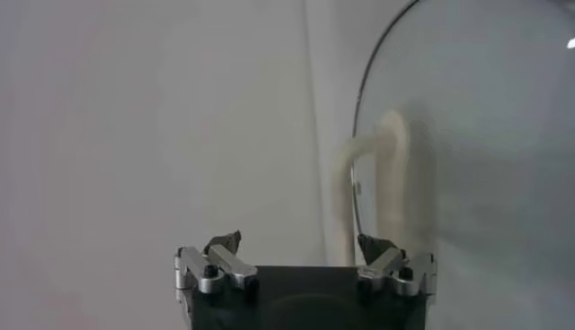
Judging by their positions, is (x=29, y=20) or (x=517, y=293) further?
(x=29, y=20)

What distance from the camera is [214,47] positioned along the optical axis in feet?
1.680

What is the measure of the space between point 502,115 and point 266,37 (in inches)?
17.34

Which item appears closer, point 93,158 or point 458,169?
point 458,169

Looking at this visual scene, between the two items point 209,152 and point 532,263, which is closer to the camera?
point 532,263

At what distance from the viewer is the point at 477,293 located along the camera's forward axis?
0.182m

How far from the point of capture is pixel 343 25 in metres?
0.345

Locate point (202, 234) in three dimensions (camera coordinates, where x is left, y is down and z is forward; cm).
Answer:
(15.8, 12.0, 55.0)

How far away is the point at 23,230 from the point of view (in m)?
0.523

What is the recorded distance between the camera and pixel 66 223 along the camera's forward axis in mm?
528

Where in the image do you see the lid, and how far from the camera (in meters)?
(476, 134), 0.172 meters

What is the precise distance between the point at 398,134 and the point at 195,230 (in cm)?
44.2

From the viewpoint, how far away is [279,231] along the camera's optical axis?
56.1cm

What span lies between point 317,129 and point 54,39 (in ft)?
1.533

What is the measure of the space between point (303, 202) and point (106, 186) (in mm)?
355

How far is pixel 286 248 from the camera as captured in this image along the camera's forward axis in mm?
566

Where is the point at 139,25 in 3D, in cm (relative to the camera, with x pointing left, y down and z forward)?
(25.1, -24.5, 49.9)

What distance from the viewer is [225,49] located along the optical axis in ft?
1.686
